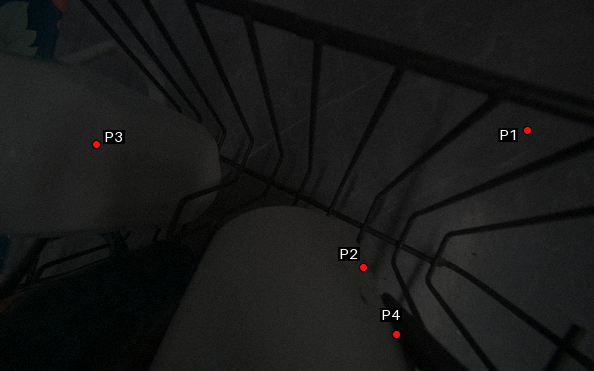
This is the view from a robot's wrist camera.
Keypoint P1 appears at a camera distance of 143 mm.
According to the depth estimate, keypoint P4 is 75 mm from the camera.
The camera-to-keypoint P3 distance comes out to 94 mm.
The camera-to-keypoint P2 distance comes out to 77 mm.
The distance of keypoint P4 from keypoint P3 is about 144 mm.
